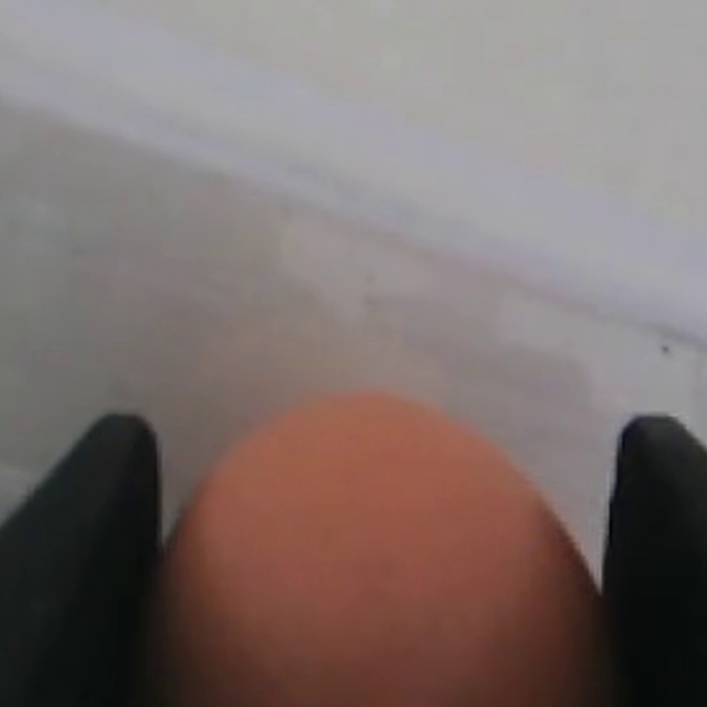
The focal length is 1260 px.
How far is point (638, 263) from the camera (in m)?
0.140
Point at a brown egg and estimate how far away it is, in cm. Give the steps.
Location: (381, 669)
Opposite edges: (152, 619), (602, 619)
Size in pixels = 602 - 152 = 450 px
Physical size ≈ 3.5 cm
Distance from the camera = focal length · physical size / size in pixels = 1260 · 3.5 / 450 = 9.8 cm
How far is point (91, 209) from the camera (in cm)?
13.3
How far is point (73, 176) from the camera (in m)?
0.133
